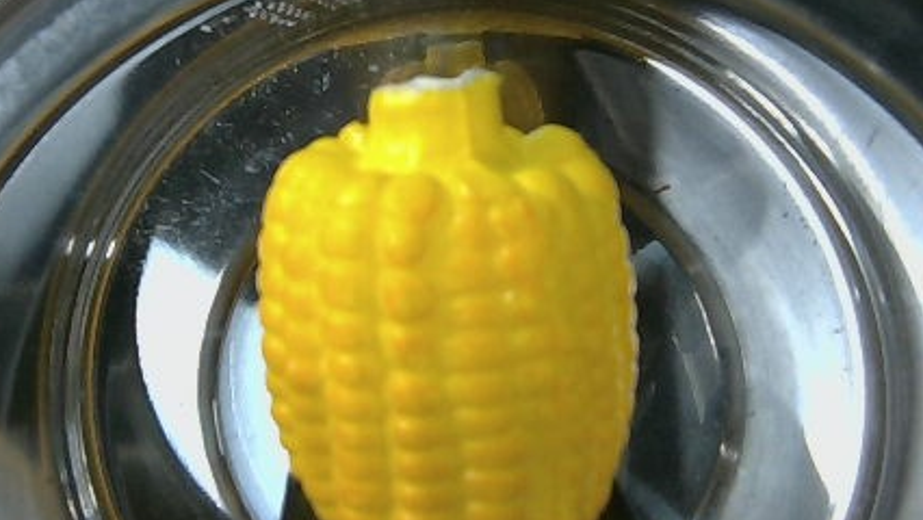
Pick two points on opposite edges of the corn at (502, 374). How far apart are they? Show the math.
Real size ≈ 5.1 cm
Opposite edges: (267, 389), (636, 367)
Apparent size = sqrt((636 - 267)^2 + (389 - 367)^2) = 370 px
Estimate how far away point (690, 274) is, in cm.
23.5
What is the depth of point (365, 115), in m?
0.220
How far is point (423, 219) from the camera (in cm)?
12.3
